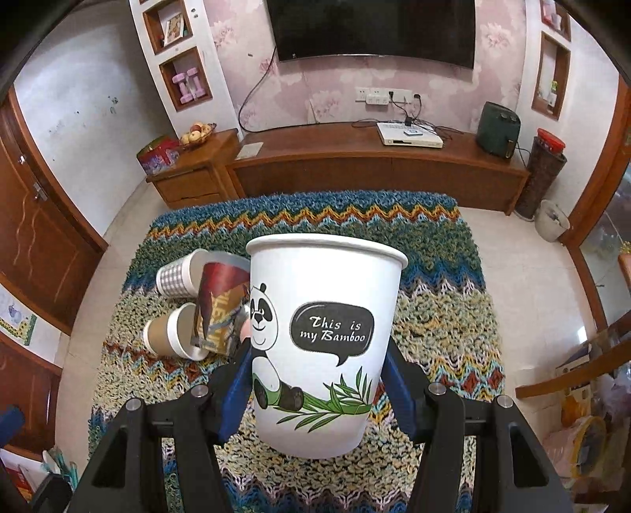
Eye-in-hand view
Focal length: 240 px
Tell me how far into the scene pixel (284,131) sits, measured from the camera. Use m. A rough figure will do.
1.3 m.

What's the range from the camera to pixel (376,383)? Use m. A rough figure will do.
0.1 m.

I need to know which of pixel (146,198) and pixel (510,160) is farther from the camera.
Pixel (146,198).

